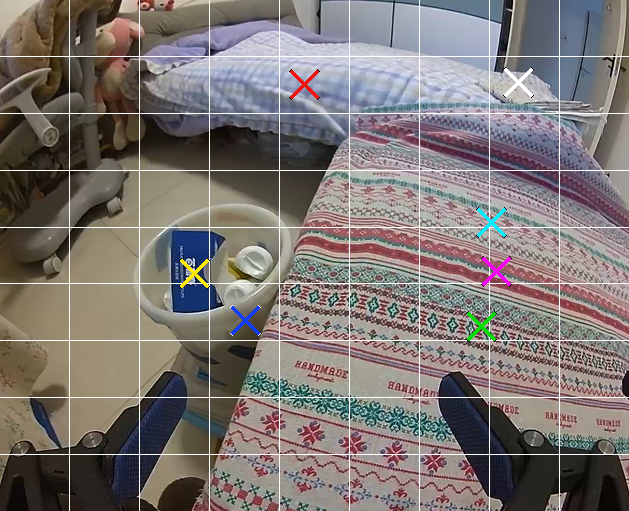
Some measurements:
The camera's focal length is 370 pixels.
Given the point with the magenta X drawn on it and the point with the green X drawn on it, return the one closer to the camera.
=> The point with the green X drawn on it, I think.
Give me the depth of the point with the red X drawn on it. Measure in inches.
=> Around 26.9 inches.
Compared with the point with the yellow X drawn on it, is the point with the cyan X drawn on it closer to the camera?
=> No.
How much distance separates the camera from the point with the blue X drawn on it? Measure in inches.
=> About 11.3 inches from the camera.
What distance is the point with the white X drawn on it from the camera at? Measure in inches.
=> It's 44.9 inches away.
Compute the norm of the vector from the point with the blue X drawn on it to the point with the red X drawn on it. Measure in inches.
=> Close to 24.8 inches.
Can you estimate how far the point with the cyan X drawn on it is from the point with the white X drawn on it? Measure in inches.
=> I get 56.3 inches.
